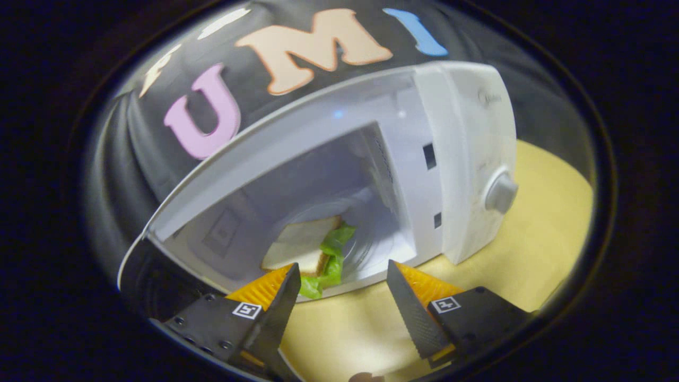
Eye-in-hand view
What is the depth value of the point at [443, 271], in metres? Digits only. 0.183
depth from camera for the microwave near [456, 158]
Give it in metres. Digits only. 0.098
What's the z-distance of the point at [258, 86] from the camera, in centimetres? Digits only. 31.6
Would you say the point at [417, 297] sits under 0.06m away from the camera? No.
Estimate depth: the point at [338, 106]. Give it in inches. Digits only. 3.4
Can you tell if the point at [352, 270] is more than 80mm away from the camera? Yes.
